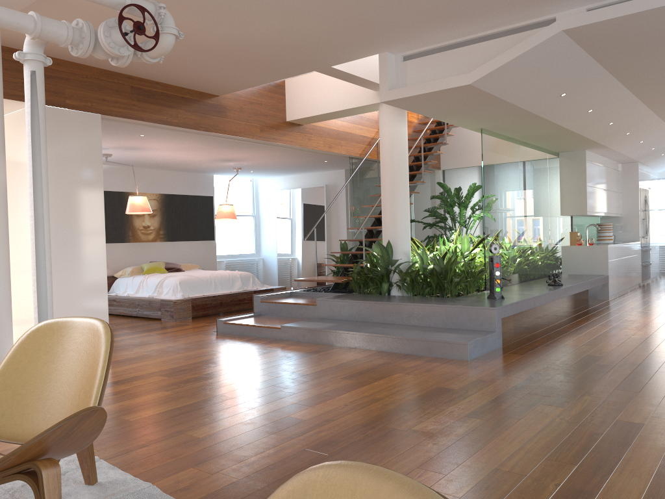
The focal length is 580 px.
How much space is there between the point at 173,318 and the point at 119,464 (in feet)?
16.5

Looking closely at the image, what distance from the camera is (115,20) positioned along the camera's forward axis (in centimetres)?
336

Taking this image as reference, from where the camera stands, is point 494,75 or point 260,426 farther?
point 494,75

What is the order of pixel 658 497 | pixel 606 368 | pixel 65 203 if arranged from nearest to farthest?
pixel 658 497, pixel 606 368, pixel 65 203

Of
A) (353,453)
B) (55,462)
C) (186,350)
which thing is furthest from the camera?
(186,350)

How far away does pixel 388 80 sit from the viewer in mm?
5217

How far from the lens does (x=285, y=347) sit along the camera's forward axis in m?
5.54

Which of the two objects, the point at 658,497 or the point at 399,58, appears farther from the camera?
the point at 399,58

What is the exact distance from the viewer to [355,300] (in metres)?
6.14

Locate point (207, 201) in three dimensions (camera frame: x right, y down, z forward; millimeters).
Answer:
(-2385, -923, 10987)

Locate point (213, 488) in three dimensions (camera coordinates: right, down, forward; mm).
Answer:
(-499, 1004, 2423)

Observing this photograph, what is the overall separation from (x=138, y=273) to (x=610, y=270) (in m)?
7.24

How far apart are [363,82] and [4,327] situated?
4.17 metres

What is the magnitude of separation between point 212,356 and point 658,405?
3539 mm

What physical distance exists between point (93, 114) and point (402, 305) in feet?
11.4

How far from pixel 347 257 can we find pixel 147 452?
18.2ft

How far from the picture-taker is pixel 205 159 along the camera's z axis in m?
9.08

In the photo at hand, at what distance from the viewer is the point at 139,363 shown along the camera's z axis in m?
5.02

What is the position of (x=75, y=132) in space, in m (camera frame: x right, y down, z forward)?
(-2.33, -1.06, 5.23)

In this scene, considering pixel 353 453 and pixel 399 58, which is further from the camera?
pixel 399 58

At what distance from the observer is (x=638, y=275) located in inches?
410

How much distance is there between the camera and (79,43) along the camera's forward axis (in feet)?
11.0

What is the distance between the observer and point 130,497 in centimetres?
234
